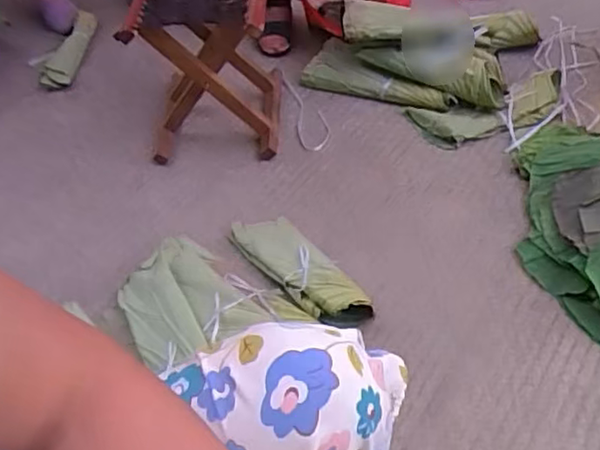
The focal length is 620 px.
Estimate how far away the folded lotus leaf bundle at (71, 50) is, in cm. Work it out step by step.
Edge pixels: (85, 11), (49, 90)
Real size ≈ 24.0 cm
Apparent size = √((85 - 49)² + (90 - 11)²) = 87 px
Distance = focal length × real size / apparent size = 620 × 24.0 / 87 = 171.0 cm
